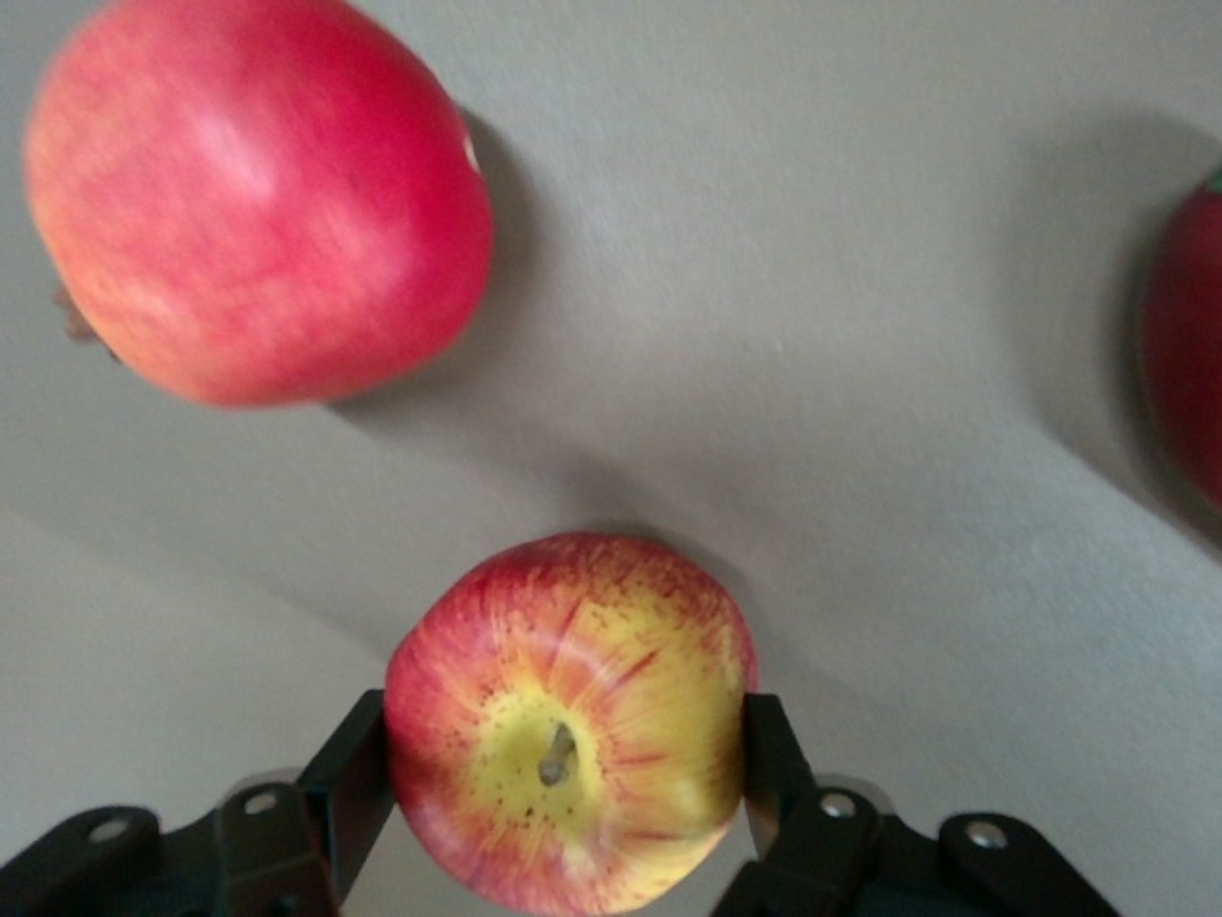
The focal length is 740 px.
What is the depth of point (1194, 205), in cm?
13.6
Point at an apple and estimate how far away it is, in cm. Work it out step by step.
Location: (566, 688)
Edges: (388, 724), (739, 724)
Apparent size = 739 - 388 = 351 px
True size: about 6.4 cm
Depth = focal length * true size / apparent size = 740 * 6.4 / 351 = 13.5 cm
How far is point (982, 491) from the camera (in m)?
0.175
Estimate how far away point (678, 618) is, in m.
0.133
